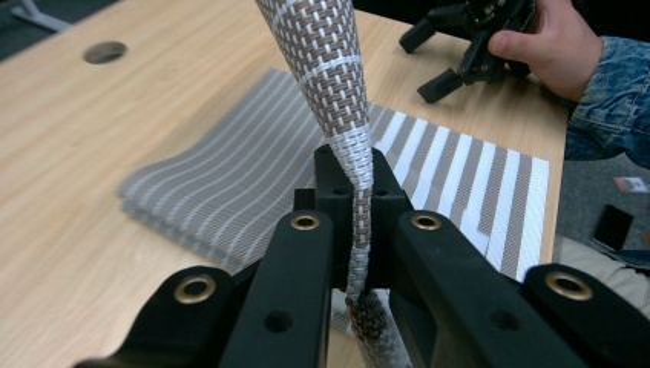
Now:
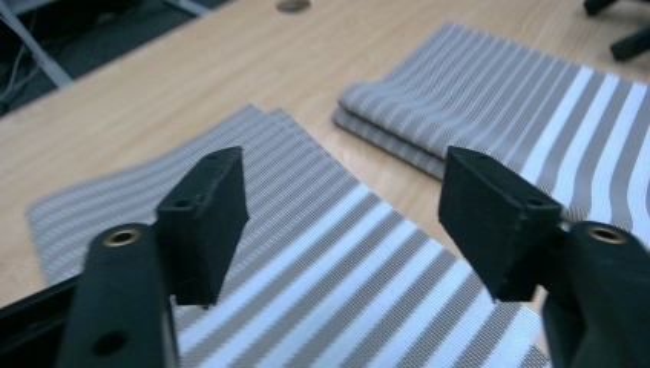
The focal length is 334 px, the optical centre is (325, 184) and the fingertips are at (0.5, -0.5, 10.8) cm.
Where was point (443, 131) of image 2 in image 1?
[228, 226]
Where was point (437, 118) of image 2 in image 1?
[229, 206]
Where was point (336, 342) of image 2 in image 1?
out of view
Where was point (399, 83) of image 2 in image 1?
[205, 156]
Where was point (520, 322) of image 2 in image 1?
out of view
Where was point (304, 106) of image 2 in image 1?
[96, 193]
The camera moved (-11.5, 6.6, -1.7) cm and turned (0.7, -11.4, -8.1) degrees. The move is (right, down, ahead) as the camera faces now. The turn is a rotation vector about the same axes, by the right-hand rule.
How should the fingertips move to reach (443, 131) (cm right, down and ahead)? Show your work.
Match in image 1: (228, 226)
Lens distortion: small
Corrected for the turn = (228, 226) rotated by (-0.7, 11.4, 8.1) degrees = (292, 219)
Parallax in x = 292 − 443 = -151 px
Pixels from centre = 292 − 325 = -33 px
Depth = (focal length × move right − pixels from centre × move ahead) ÷ parallax = (334 × (-11.5) − (-33) × (-1.7)) ÷ (-151) = (-3841 − 56.1) ÷ (-151) = -3897.1 ÷ (-151) = 25.8 cm
Right of the camera = (x − centre x) × depth ÷ focal length = (443 − 325) × 25.8 ÷ 334 = 9.1 cm
Down from the camera = (y − centre y) × depth ÷ focal length = (131 − 184) × 25.8 ÷ 334 = -4.1 cm
Offset = (right, down, depth) − fingertips = (9.1, -4.1, 25.8) − (0.5, -0.5, 10.8) = (8.6, -3.6, 15.0) cm
If I closed now, would that point be between the fingertips? no
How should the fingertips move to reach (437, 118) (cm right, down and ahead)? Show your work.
Match in image 1: (229, 206)
Lens distortion: small
Corrected for the turn = (229, 206) rotated by (-0.7, 11.4, 8.1) degrees = (295, 201)
Parallax in x = 295 − 437 = -142 px
Pixels from centre = 295 − 325 = -30 px
Depth = (focal length × move right − pixels from centre × move ahead) ÷ parallax = (334 × (-11.5) − (-30) × (-1.7)) ÷ (-142) = (-3841 − 51) ÷ (-142) = -3892 ÷ (-142) = 27.4 cm
Right of the camera = (x − centre x) × depth ÷ focal length = (437 − 325) × 27.4 ÷ 334 = 9.2 cm
Down from the camera = (y − centre y) × depth ÷ focal length = (118 − 184) × 27.4 ÷ 334 = -5.4 cm
Offset = (right, down, depth) − fingertips = (9.2, -5.4, 27.4) − (0.5, -0.5, 10.8) = (8.7, -4.9, 16.6) cm
If I closed now, would that point be between the fingertips? no
